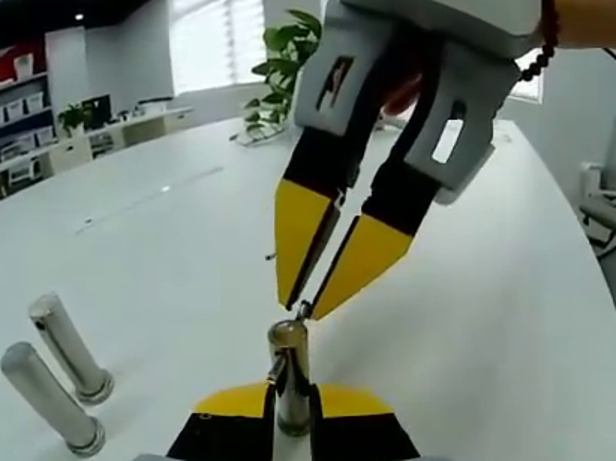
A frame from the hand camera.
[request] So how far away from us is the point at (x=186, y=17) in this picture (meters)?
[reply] 3.11
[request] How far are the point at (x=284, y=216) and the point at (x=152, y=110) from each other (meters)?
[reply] 3.90
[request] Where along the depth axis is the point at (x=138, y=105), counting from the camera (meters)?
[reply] 3.28
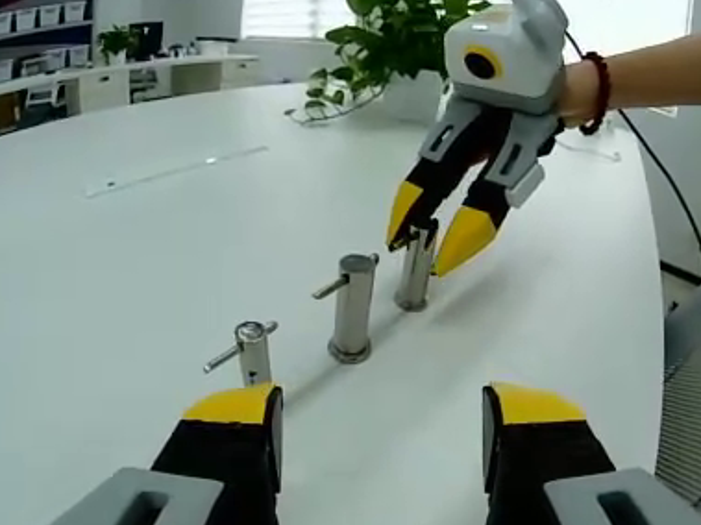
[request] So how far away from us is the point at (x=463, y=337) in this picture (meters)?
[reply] 0.26
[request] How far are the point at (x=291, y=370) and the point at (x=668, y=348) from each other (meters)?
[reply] 0.31
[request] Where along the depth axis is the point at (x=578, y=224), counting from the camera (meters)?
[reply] 0.43
